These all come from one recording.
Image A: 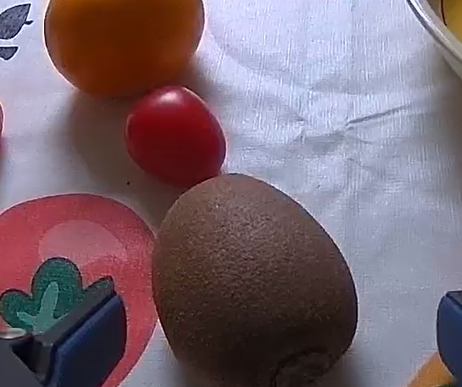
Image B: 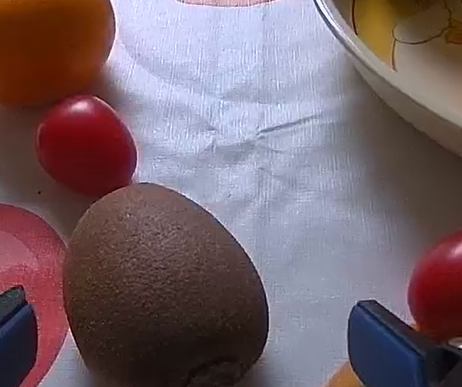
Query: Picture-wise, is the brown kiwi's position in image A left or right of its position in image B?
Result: right
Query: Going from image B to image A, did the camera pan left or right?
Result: left
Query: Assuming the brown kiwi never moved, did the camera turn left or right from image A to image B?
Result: right
